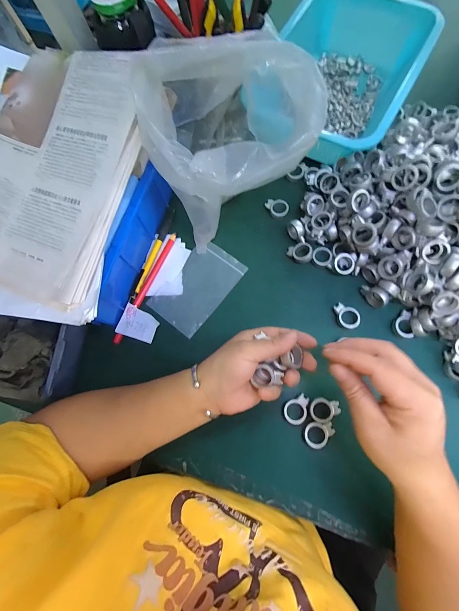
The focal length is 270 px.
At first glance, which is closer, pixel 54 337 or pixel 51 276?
pixel 51 276

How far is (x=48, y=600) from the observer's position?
0.426 feet

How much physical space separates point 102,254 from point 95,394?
15.1 cm

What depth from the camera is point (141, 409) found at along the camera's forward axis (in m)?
0.267

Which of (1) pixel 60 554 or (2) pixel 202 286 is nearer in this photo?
(1) pixel 60 554

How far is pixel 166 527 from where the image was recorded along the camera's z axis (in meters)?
0.199

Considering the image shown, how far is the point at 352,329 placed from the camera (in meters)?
0.325

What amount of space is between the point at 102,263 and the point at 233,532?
0.273 m

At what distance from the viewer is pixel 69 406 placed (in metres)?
0.281

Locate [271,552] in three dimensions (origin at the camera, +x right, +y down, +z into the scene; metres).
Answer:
(0.035, 0.205, 0.220)

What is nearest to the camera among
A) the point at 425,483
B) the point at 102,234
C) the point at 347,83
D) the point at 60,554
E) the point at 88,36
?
the point at 60,554

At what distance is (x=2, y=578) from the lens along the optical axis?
5.41 inches

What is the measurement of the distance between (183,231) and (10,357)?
255 millimetres

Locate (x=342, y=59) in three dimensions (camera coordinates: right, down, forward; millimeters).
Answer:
(183, -400, 432)

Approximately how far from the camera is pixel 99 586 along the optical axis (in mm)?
148

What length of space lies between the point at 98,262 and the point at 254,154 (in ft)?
0.607

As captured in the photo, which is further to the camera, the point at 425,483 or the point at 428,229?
the point at 428,229

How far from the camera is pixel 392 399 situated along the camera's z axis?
19.6 centimetres

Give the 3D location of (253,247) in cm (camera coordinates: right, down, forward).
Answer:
(3.4, -8.1, 37.3)

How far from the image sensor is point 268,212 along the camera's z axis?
380mm

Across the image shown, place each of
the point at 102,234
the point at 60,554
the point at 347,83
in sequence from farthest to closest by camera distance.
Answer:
the point at 347,83 > the point at 102,234 > the point at 60,554

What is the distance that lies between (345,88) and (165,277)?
406 mm

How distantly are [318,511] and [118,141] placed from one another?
0.442 m
